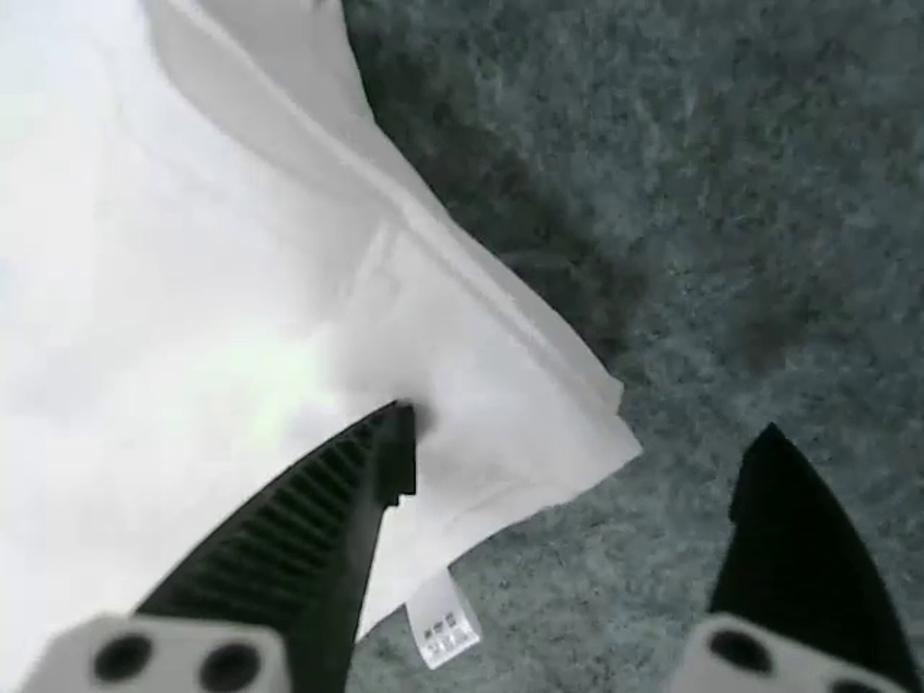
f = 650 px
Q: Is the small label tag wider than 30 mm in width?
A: No.
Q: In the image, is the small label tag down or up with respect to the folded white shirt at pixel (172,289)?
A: down
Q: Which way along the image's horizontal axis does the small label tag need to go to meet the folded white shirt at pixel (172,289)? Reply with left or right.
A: left
